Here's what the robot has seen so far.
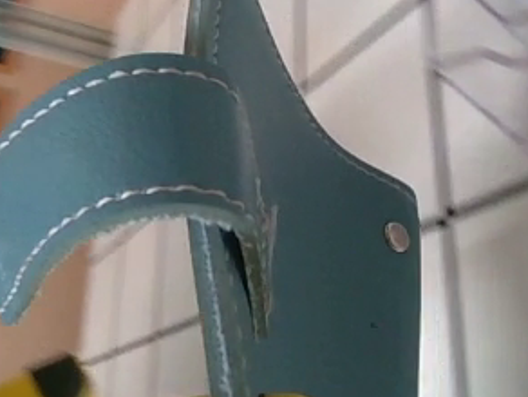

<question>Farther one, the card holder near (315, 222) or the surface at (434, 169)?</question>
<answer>The farther one is the surface at (434, 169).</answer>
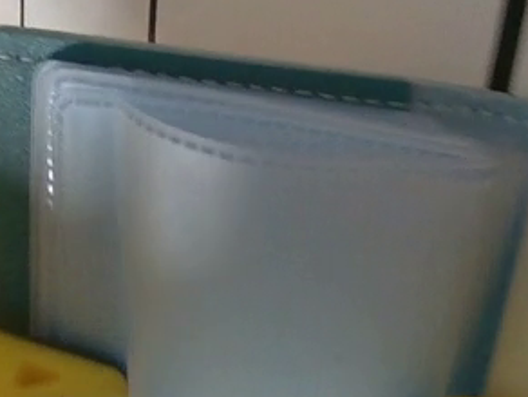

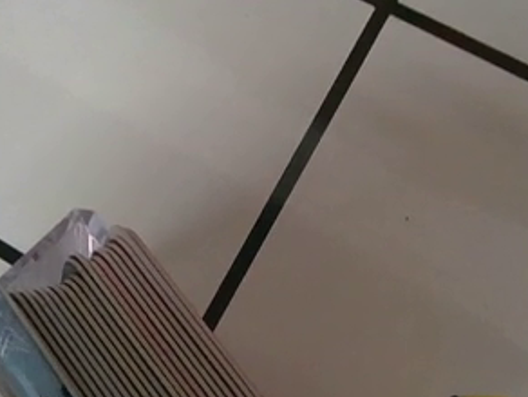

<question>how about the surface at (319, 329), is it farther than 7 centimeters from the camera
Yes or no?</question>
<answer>Yes</answer>
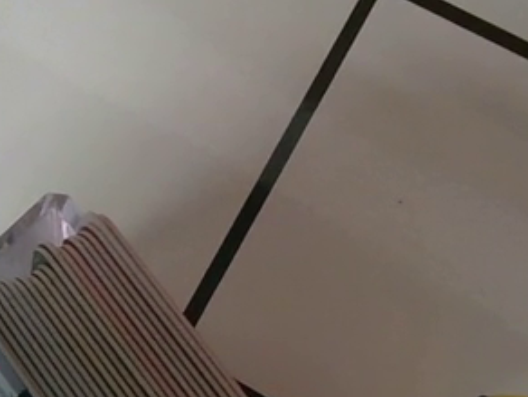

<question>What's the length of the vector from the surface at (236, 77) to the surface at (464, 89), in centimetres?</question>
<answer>Around 5.3 centimeters, point to point.</answer>
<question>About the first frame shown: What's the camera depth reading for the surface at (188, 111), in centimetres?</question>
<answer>About 7.9 centimeters from the camera.</answer>
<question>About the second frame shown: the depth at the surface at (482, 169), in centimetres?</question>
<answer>The camera is 7.9 centimeters from the surface at (482, 169).</answer>
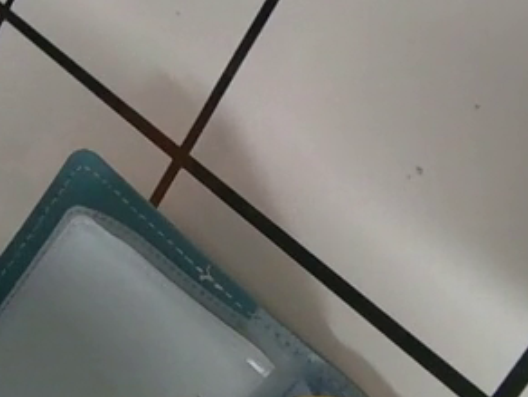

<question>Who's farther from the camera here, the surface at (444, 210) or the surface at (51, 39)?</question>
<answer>That's the surface at (51, 39).</answer>
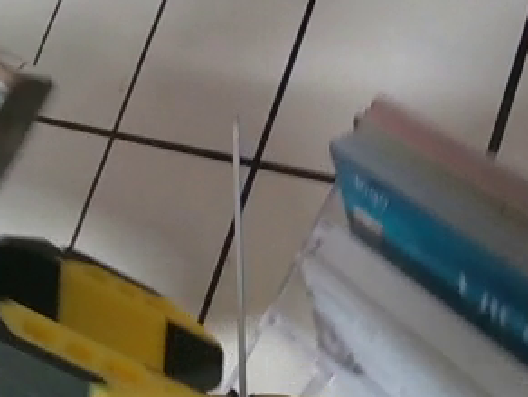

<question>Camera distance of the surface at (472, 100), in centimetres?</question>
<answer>The depth is 25.8 centimeters.</answer>
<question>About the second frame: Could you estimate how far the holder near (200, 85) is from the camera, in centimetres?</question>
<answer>That's 8.3 centimeters.</answer>
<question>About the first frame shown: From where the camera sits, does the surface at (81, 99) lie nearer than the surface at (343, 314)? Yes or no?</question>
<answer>Yes</answer>
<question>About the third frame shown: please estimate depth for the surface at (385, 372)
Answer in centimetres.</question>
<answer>That's 16.6 centimeters.</answer>
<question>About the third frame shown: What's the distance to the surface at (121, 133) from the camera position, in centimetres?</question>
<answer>I'd estimate 17.7 centimeters.</answer>
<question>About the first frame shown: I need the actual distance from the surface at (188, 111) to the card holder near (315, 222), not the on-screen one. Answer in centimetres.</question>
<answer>The distance is about 6.2 centimeters.</answer>
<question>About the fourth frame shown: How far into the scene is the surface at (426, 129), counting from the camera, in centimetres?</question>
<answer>16.6 centimeters.</answer>
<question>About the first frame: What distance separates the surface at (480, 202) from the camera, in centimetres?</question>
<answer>I'd say 25.1 centimeters.</answer>
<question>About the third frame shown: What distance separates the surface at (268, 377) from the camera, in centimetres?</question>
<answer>Maybe 16.7 centimeters.</answer>
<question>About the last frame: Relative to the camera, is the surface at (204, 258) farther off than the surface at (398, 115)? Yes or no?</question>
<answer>Yes</answer>
